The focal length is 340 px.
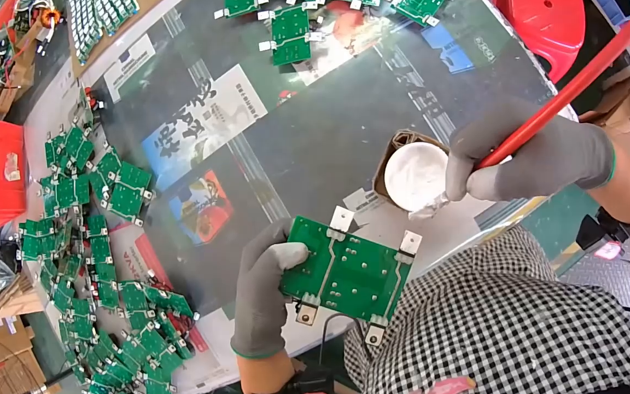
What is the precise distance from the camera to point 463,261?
425mm

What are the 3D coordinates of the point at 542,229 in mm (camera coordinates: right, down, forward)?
(974, 146, 1207)

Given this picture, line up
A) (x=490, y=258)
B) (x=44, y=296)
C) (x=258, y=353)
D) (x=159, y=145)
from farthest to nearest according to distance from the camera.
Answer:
(x=44, y=296) → (x=159, y=145) → (x=490, y=258) → (x=258, y=353)

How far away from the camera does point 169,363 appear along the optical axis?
63.0cm

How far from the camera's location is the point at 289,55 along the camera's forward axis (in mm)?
554

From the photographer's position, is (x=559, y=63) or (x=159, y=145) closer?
(x=159, y=145)

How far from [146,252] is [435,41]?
0.715 meters

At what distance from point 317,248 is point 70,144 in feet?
2.441

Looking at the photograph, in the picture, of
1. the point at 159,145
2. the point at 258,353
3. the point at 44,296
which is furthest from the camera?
the point at 44,296

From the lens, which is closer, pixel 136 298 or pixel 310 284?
pixel 310 284

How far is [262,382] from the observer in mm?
305

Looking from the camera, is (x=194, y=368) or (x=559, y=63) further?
(x=559, y=63)

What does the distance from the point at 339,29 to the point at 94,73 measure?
0.619 metres

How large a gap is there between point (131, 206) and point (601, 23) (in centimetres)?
191.1

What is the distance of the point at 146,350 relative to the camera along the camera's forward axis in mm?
638

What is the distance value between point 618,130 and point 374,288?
1108 mm

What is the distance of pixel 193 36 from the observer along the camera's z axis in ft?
2.050

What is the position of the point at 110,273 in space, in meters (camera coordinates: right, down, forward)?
(-0.477, 0.180, 0.667)

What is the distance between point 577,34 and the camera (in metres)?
0.712

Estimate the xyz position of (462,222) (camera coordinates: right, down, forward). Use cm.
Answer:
(24.3, 4.3, 51.9)

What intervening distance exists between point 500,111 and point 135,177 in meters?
0.665

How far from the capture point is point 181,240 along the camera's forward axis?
63.8 cm

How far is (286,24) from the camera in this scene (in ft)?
1.817
